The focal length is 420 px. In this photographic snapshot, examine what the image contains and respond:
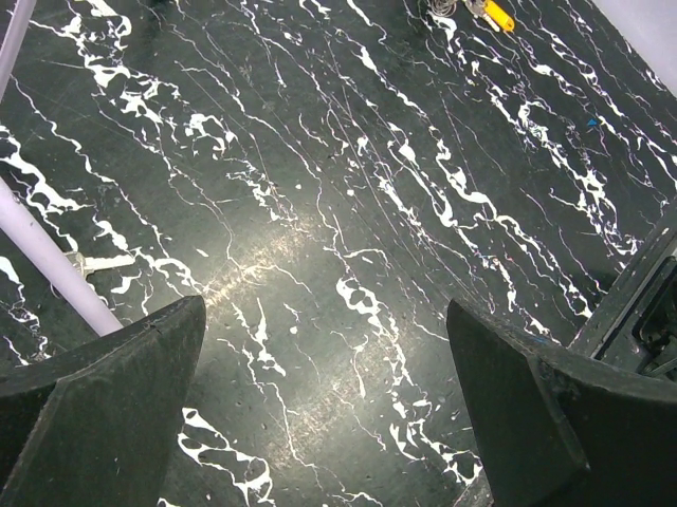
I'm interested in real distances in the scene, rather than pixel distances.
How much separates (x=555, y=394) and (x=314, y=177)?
12.57 inches

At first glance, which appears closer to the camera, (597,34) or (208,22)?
(208,22)

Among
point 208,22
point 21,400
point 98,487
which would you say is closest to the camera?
point 21,400

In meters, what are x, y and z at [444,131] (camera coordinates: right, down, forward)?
(0.120, -0.133, 0.436)

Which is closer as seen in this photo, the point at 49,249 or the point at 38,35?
the point at 49,249

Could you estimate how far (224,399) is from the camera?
12.10 inches

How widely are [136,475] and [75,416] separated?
0.03m

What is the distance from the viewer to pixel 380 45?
1.445 feet

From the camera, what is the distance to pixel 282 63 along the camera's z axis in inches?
15.70

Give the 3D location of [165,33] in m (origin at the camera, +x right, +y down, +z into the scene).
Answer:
(-0.149, -0.202, 0.370)

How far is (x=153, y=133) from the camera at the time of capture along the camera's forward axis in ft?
1.13

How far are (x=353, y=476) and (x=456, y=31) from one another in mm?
483

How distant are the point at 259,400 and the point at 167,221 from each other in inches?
6.22

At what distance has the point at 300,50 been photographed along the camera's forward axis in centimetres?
40.9

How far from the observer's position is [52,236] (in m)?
0.30

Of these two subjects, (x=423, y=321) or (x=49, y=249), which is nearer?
(x=49, y=249)

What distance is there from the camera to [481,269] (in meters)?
0.41

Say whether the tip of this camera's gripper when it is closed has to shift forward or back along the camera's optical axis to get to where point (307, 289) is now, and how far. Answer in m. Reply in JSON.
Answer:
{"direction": "forward", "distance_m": 0.198}

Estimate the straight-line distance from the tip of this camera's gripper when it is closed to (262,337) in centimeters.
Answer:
19.0

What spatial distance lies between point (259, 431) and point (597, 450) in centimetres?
27.9

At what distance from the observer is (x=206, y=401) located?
0.995 ft

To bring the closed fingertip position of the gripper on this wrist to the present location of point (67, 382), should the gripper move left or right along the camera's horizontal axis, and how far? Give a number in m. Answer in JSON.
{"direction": "left", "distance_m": 0.044}

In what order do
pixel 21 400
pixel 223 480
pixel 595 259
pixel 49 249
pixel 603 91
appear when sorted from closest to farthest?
pixel 21 400
pixel 49 249
pixel 223 480
pixel 595 259
pixel 603 91

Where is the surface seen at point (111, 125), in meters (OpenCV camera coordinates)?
(-0.179, -0.108, 0.335)

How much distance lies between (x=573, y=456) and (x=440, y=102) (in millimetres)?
430

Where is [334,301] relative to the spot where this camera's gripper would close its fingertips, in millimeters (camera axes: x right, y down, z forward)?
(5, 20, 203)

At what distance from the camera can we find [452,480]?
0.34m
